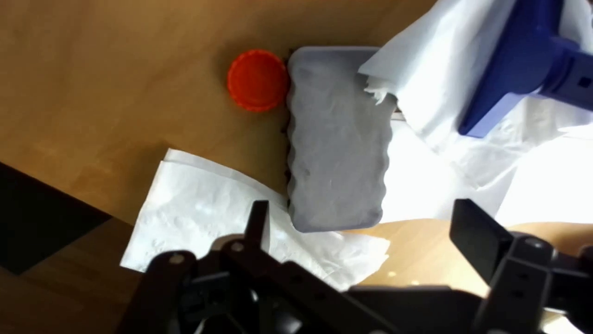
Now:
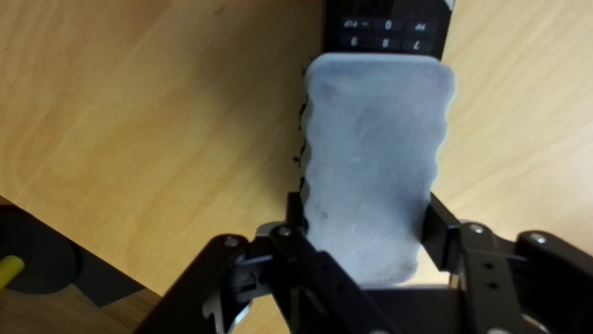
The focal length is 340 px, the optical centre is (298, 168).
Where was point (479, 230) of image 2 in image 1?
on the gripper
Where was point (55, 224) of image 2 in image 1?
out of view
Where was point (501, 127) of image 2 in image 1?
out of view
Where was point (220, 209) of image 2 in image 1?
out of view
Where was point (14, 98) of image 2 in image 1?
out of view
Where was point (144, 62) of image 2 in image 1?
out of view
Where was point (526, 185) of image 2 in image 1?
out of view
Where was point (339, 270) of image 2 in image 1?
on the gripper
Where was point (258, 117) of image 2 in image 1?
out of view
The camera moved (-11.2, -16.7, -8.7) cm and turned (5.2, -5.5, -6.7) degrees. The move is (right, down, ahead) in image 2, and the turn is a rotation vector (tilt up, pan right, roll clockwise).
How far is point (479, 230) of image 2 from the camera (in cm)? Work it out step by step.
In image 1: it moves with the camera, so can't triangulate
Estimated depth ≈ 12.3 cm
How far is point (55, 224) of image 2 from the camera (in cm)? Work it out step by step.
In image 1: out of view, so can't triangulate
Estimated depth ≈ 21.7 cm
